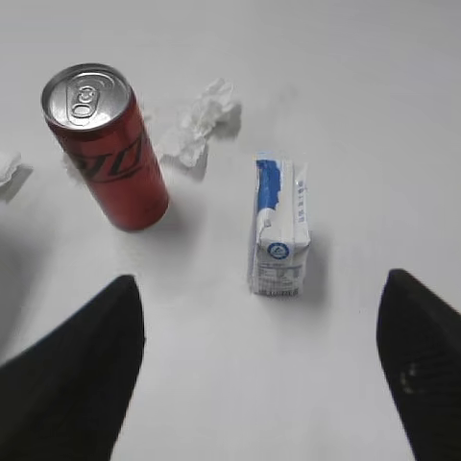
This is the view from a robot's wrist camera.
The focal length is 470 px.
### Width across the milk, please. Measure in meters. No need to be exact. Tell me briefly.
The real width of the milk is roughly 0.03 meters.

### How far from the can seen at (107, 144) is the milk seen at (281, 224), in meters? No need to be exact. Answer in a sentence.
The Euclidean distance from the milk to the can measures 0.12 meters.

